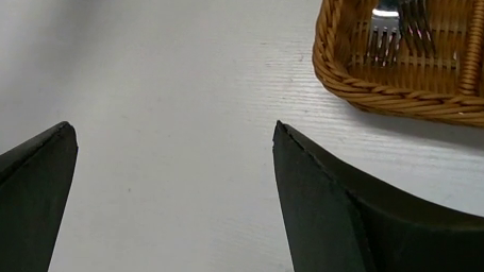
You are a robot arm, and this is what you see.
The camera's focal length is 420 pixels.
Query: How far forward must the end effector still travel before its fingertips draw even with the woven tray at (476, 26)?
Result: Approx. 0.126 metres.
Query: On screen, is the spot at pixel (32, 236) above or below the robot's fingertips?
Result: The spot at pixel (32, 236) appears below the robot's fingertips in the photo.
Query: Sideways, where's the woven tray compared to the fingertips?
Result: 0.197 metres to the right, approximately.
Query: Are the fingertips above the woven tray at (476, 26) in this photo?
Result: No.
